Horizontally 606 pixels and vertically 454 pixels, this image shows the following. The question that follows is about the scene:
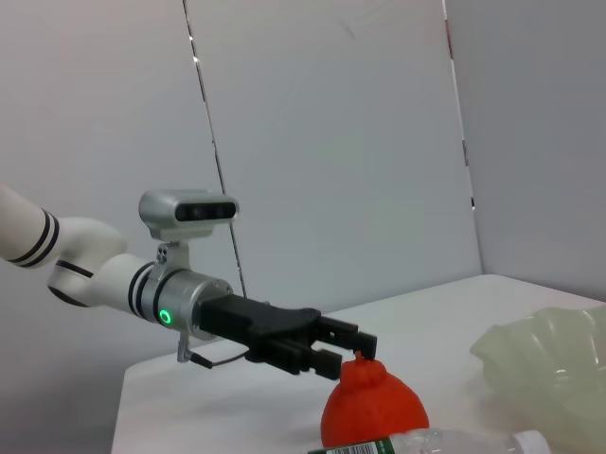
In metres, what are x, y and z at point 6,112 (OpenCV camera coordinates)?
(-0.395, -0.152, 0.754)

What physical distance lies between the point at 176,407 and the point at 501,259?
0.561 metres

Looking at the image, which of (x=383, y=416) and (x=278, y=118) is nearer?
(x=383, y=416)

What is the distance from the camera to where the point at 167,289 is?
0.532 m

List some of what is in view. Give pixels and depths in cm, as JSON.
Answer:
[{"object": "orange", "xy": [374, 411], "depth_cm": 43.3}]

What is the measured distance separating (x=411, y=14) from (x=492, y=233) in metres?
0.369

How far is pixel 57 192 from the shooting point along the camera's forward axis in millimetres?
782

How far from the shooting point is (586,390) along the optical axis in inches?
19.31

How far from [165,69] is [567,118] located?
0.537 m

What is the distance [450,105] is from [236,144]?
0.355 m

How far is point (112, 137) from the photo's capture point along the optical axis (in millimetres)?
793

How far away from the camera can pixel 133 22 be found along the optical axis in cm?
78.6

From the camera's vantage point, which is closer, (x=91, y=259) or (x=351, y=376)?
(x=351, y=376)

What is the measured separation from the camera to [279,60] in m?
0.849

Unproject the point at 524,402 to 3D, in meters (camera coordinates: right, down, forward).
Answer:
(0.177, 0.144, 0.478)

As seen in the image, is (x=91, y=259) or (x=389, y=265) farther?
(x=389, y=265)

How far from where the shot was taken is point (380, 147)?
35.72 inches

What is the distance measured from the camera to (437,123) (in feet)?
3.051
